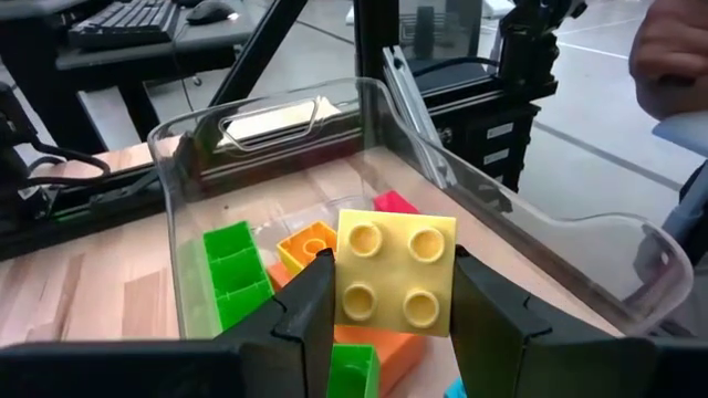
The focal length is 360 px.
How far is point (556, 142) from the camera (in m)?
2.00
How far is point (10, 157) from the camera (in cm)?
28.5
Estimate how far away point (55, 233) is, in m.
0.31
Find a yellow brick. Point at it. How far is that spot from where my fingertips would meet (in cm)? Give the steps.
Where the fingertips would meet: at (390, 265), depth ≈ 11.0 cm
Yellow brick: at (395, 274), depth ≈ 9.8 cm
Forward = object depth − fingertip depth = 9.8 − 11.0 = -1.2 cm
Right of the fingertips ≈ 0.0 cm
Down from the fingertips ≈ 0.1 cm
Distance = √(forward² + right² + down²) = √((-1.2)² + 0.0² + 0.1²) = 1.2 cm
